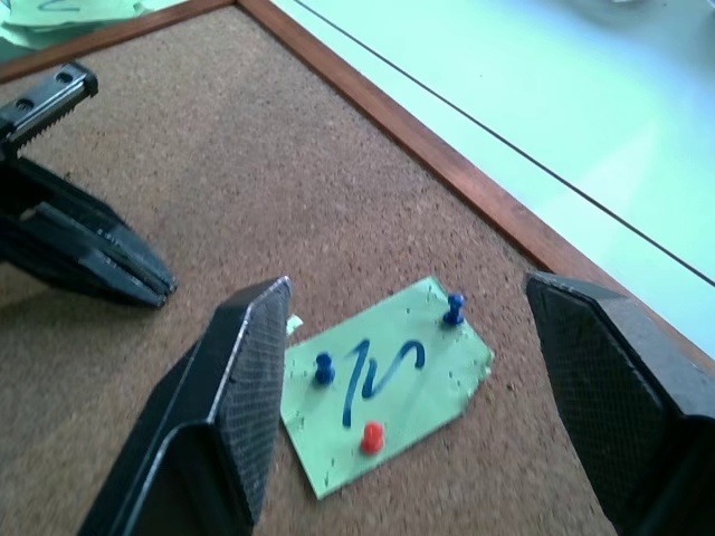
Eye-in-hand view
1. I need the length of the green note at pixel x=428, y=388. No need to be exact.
Roughly 8 centimetres at its longest.
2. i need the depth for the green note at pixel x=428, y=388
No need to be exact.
Roughly 16 centimetres from the viewpoint.
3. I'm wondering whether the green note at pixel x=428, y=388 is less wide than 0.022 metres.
No
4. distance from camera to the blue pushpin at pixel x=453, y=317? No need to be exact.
Depth: 17 centimetres.
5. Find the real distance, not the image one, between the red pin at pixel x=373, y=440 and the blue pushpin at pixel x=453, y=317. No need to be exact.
Looks like 6 centimetres.
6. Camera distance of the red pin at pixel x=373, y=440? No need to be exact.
Close to 15 centimetres.
